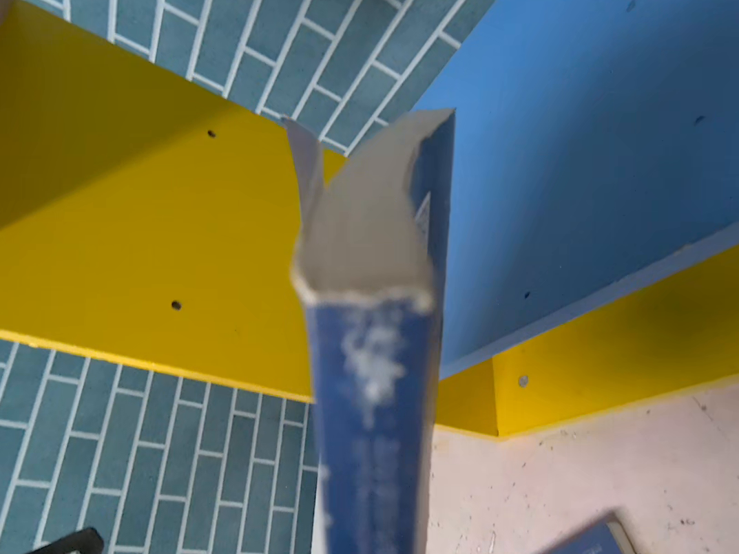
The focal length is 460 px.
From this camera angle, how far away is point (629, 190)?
0.182 meters

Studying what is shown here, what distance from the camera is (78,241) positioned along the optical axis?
264 millimetres

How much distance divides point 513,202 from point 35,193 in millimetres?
257

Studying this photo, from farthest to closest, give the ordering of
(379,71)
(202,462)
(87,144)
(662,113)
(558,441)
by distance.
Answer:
(202,462) > (379,71) > (558,441) > (87,144) > (662,113)

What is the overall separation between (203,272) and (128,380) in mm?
433

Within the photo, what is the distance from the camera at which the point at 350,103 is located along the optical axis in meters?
0.588

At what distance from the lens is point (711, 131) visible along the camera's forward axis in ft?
0.534

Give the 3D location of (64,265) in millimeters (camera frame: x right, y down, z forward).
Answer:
(-167, -4, 254)

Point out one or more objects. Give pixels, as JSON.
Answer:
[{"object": "held book", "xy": [369, 449]}]

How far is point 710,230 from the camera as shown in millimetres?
152

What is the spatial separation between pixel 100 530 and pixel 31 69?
0.505 metres

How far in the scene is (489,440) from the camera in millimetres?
394

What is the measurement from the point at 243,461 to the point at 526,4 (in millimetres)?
623

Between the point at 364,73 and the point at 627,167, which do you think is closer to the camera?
the point at 627,167

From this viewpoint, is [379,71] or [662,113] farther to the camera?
[379,71]

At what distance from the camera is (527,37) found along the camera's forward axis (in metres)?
0.267

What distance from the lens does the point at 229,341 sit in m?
0.285

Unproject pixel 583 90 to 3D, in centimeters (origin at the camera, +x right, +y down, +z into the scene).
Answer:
(9.3, -7.4, 21.9)
